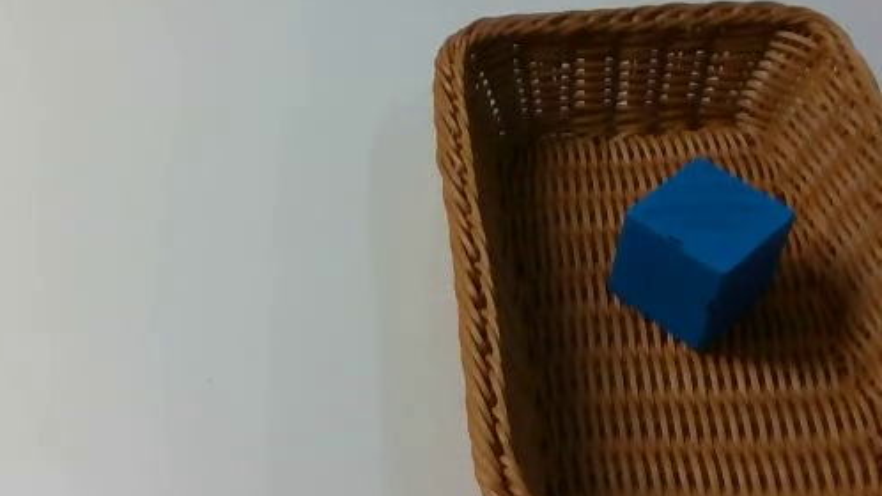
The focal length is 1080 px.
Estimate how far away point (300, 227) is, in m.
0.560
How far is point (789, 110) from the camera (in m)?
0.547
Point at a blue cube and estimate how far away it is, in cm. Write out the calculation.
Position in the image: (700, 250)
Edge pixels: (656, 323), (740, 177)
Apparent size = √((740 - 656)² + (323 - 177)²) = 168 px
Physical size ≈ 7.2 cm
Distance from the camera = focal length × physical size / apparent size = 1080 × 7.2 / 168 = 46.3 cm
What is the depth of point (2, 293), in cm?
54.5
